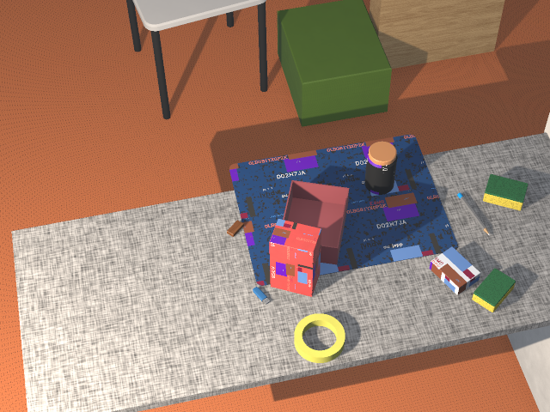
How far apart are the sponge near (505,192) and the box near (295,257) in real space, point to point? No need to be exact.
Straight-line distance, the sponge near (505,192) to the box near (295,257): 0.6 m.

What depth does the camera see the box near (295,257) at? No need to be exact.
The box near (295,257) sits 2.2 m from the camera.

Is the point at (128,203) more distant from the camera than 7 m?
no

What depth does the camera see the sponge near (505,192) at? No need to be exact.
The sponge near (505,192) is at a depth of 2.5 m.

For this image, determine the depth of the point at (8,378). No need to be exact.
As far as I can tell, the point at (8,378) is 3.1 m from the camera.

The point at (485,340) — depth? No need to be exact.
Looking through the camera, the point at (485,340) is about 3.2 m away.

